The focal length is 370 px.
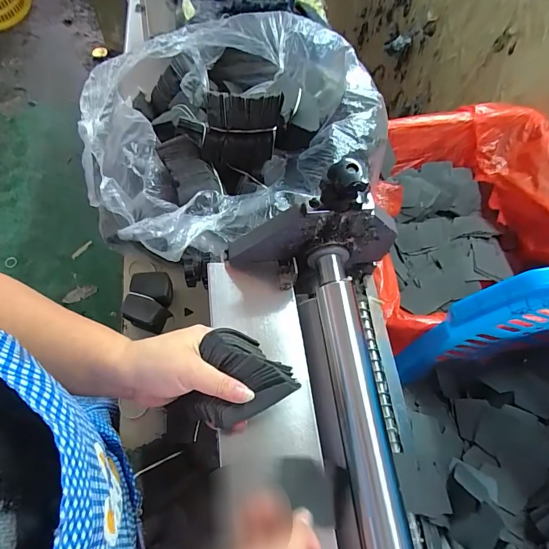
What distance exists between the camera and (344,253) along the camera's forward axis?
426 millimetres

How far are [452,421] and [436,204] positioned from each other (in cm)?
37.2

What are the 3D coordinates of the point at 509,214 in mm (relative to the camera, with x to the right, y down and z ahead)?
(385, -95, 652)

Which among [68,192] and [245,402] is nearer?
[245,402]

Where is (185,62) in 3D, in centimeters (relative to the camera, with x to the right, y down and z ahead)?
(-14.6, -33.7, 60.1)

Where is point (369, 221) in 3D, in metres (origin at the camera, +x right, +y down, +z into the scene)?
(0.097, -0.054, 0.400)

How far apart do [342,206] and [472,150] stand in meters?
0.44

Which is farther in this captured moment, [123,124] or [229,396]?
[123,124]

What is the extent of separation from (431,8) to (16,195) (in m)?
1.46

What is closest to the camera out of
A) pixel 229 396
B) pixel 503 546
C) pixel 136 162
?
pixel 229 396

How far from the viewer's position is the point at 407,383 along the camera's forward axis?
1.747 ft

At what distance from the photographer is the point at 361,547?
12.52 inches

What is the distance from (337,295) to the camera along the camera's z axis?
403 mm

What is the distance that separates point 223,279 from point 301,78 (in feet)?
1.10

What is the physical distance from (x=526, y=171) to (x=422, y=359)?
0.34 metres

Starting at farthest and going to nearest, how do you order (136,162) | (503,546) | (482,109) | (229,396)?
1. (482,109)
2. (136,162)
3. (503,546)
4. (229,396)

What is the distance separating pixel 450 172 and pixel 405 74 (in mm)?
462

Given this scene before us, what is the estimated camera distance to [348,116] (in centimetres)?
51.3

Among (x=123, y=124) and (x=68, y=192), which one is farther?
(x=68, y=192)

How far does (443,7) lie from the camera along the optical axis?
0.84 m

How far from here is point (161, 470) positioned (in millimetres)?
462

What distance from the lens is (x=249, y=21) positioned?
1.824ft

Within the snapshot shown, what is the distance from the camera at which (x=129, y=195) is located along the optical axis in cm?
51.8
